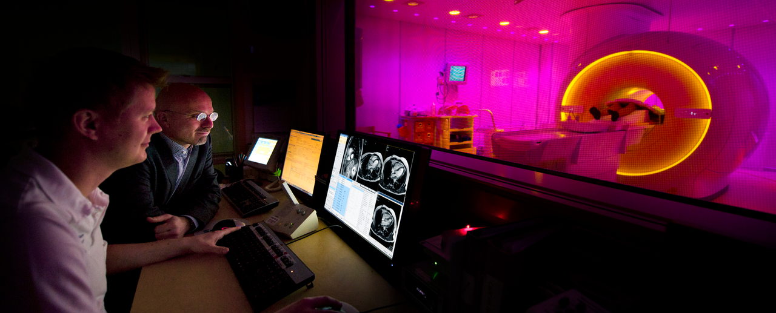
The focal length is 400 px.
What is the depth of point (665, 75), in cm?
89.2
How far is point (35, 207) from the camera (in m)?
0.651
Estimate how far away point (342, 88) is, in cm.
181.8
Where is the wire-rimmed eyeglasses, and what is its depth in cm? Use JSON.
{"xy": [198, 115], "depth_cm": 135.9}
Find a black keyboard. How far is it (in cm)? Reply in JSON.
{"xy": [249, 197], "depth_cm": 141.5}
